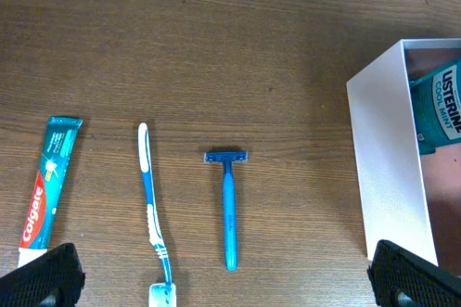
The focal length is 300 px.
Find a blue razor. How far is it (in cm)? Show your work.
Position in the image: (224, 157)
Edges: (225, 151), (225, 264)
Apparent size = 264 − 151 = 113 px
Real size ≈ 10.8 cm
Depth = focal length × real size ÷ apparent size = 300 × 10.8 ÷ 113 = 28.7 cm
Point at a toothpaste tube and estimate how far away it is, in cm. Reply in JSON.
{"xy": [62, 126], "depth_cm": 28.8}
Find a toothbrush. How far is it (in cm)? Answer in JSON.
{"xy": [163, 290], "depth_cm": 27.2}
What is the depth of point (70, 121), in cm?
29.1
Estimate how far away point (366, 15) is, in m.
0.351
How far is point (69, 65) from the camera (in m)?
0.308
